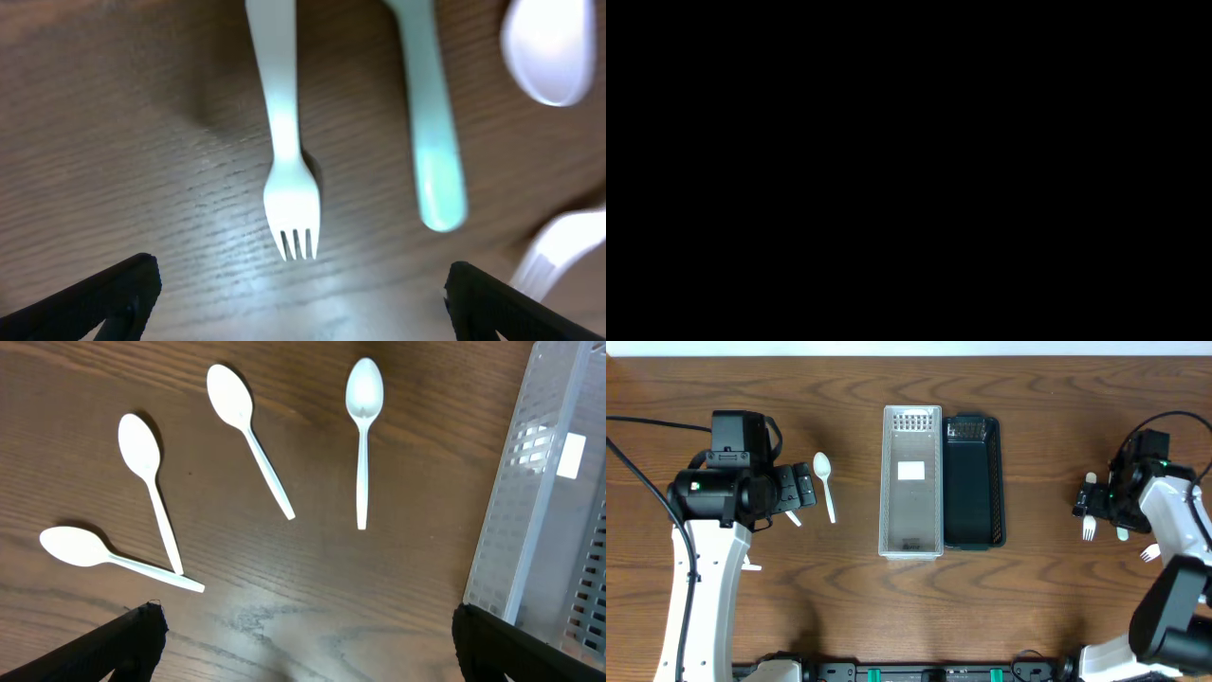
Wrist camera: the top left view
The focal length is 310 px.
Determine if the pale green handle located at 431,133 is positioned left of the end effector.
Nope.

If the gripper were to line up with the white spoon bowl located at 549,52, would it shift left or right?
From what I can see, right.

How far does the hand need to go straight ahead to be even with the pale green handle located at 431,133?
6.2 cm forward.

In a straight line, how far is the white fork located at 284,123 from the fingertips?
About 7.3 cm.

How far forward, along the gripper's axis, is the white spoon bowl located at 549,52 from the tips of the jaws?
About 6.8 cm, forward only.

